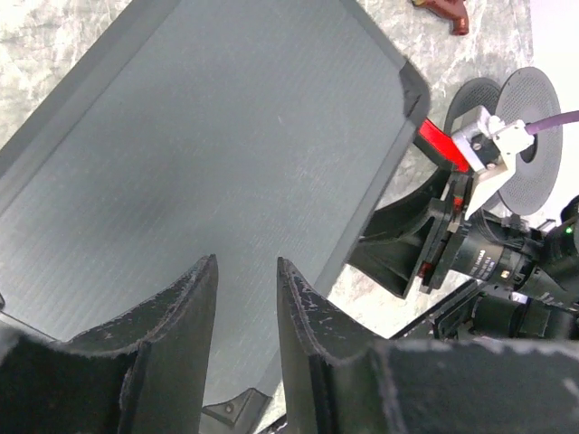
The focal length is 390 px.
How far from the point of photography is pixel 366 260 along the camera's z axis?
1.241 ft

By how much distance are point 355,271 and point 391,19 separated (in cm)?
30.3

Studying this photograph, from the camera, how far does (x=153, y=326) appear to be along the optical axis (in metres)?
0.08

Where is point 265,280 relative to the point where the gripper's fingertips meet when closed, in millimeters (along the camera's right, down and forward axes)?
(0, 26, 124)

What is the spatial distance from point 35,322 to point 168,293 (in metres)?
0.14

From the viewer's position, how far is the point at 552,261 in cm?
29.1

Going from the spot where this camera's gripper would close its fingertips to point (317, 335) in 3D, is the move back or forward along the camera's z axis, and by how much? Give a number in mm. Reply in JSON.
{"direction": "back", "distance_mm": 73}

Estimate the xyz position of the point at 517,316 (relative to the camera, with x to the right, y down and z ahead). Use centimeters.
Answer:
(30.9, 13.5, 55.0)

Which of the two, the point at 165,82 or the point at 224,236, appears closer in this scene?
the point at 165,82

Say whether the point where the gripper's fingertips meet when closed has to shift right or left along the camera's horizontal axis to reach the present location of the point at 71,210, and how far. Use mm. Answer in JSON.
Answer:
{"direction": "left", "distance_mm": 98}

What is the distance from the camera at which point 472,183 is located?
325 millimetres

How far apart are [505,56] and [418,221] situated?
45.9 centimetres

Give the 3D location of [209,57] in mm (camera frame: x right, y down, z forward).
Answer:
(-49, -97, 235)

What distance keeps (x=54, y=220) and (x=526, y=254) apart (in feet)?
1.09

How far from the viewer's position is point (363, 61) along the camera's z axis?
0.30 metres

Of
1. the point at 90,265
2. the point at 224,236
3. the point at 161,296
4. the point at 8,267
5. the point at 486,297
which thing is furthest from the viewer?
the point at 486,297

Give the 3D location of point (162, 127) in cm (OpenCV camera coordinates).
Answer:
(-7.4, -5.2, 22.1)

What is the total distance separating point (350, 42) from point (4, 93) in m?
0.25

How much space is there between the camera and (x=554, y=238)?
0.29 m

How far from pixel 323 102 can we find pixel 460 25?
0.35m

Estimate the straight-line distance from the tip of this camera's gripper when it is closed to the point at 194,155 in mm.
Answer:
110

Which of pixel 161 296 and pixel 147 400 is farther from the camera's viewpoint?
pixel 161 296

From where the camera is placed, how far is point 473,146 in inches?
11.72

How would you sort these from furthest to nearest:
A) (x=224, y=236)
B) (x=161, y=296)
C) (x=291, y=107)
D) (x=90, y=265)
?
(x=291, y=107), (x=224, y=236), (x=90, y=265), (x=161, y=296)

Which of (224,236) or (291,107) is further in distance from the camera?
(291,107)

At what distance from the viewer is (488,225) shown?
0.33 m

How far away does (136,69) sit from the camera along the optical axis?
21.1 centimetres
